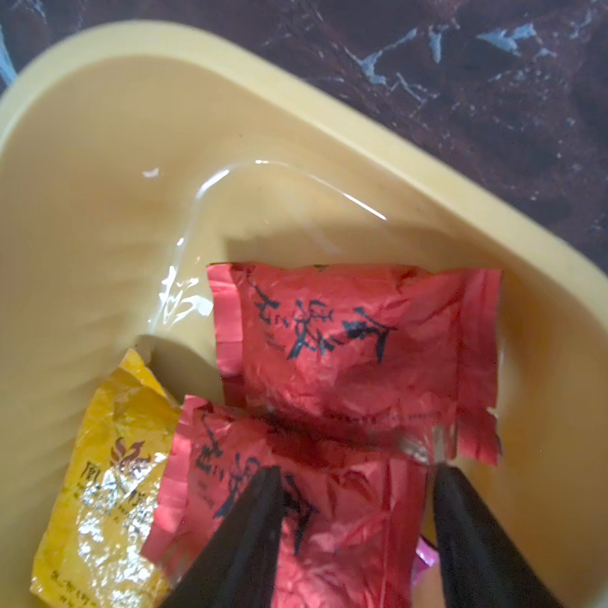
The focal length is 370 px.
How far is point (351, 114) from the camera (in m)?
0.07
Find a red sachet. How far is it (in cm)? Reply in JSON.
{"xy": [356, 350], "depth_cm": 10.6}
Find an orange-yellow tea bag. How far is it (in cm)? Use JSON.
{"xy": [91, 570], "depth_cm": 14.0}
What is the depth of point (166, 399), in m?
0.15
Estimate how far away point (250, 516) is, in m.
0.07
